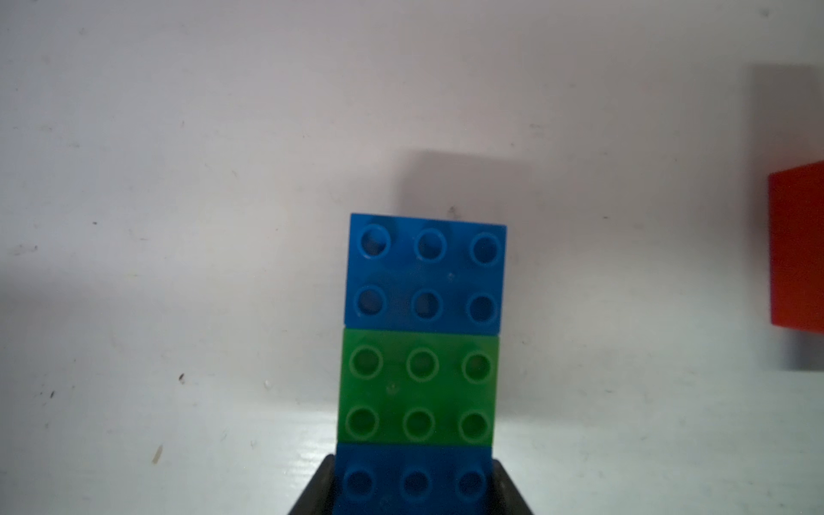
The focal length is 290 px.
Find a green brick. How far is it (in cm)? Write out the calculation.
Pixel: (419, 381)
Edges: (340, 385), (495, 393)
Apparent size = √((495 - 340)² + (393 - 385)²) = 155 px
True size ≈ 4.2 cm
Depth = focal length × true size / apparent size = 290 × 4.2 / 155 = 7.9 cm
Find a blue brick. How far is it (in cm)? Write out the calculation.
Pixel: (393, 480)
Edges: (335, 479), (490, 481)
Apparent size = √((490 - 335)² + (481 - 479)²) = 155 px
True size ≈ 4.2 cm
Depth = focal length × true size / apparent size = 290 × 4.2 / 155 = 7.9 cm
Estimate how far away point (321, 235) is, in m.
0.13
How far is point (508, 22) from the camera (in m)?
0.13
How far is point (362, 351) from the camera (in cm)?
7.8
